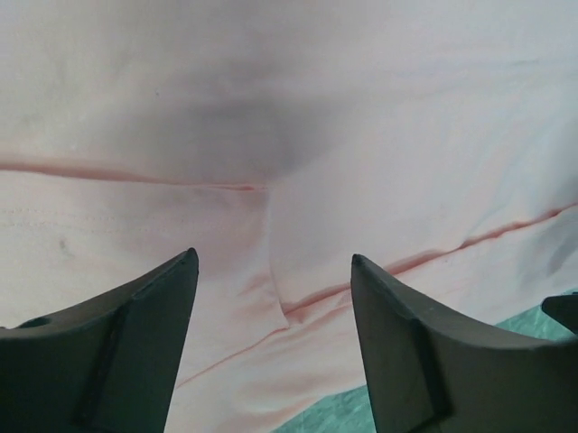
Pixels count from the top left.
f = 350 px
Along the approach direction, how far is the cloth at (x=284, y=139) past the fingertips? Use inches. Approximately 3.0 inches.
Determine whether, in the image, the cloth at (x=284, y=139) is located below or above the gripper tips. Above.
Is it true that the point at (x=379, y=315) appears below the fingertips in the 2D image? Yes.
